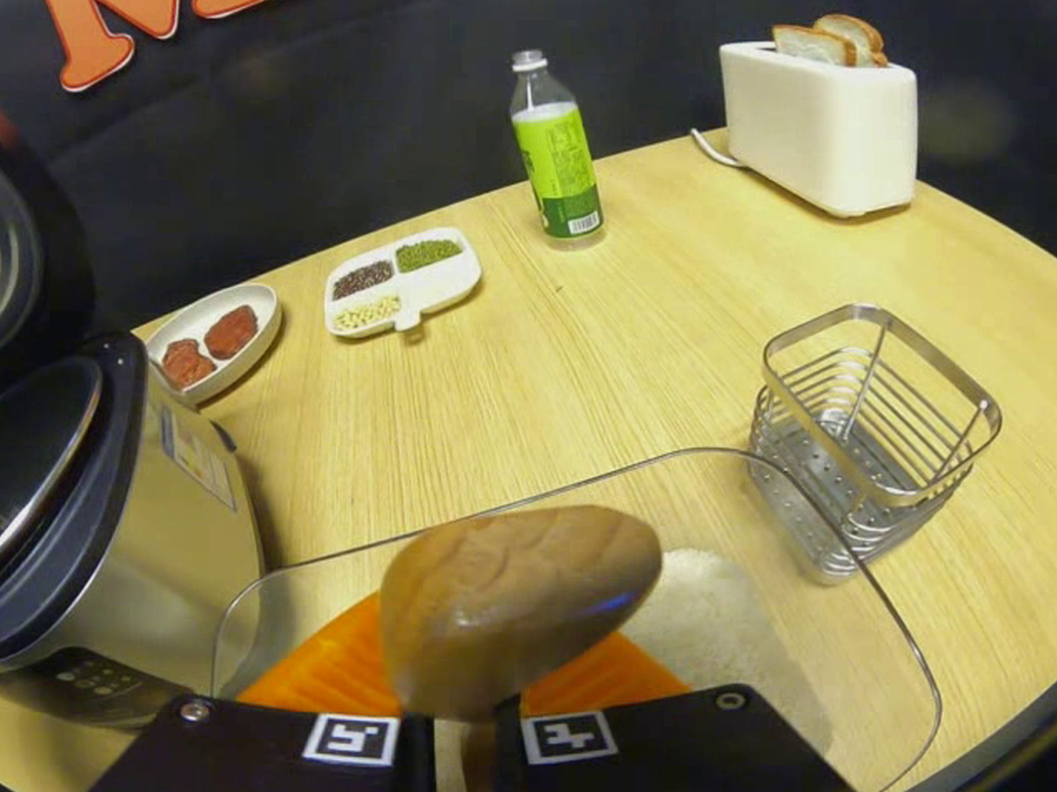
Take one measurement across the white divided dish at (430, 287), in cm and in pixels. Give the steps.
Physical size ≈ 16.4 cm
Opposite edges: (324, 314), (477, 256)
Apparent size = √((477 − 324)² + (314 − 256)²) = 164 px
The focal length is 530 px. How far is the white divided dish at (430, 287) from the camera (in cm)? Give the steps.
Depth = focal length × physical size / apparent size = 530 × 16.4 / 164 = 53.0 cm
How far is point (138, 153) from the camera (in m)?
0.574
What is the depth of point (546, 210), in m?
0.475
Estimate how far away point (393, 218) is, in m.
0.705
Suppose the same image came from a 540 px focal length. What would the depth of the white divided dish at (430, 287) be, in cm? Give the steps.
Depth = focal length × physical size / apparent size = 540 × 16.4 / 164 = 54.0 cm
